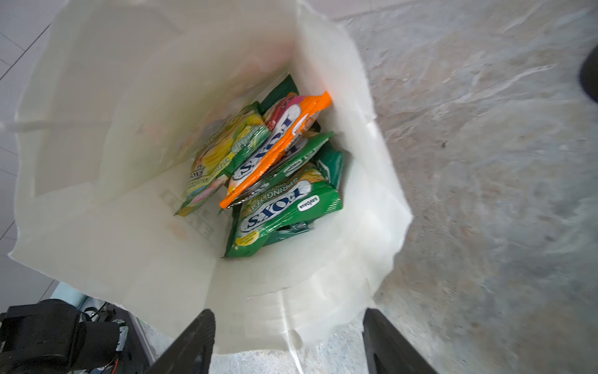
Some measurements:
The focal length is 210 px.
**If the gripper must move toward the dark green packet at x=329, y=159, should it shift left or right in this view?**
Right.

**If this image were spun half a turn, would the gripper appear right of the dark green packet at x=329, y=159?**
Yes.

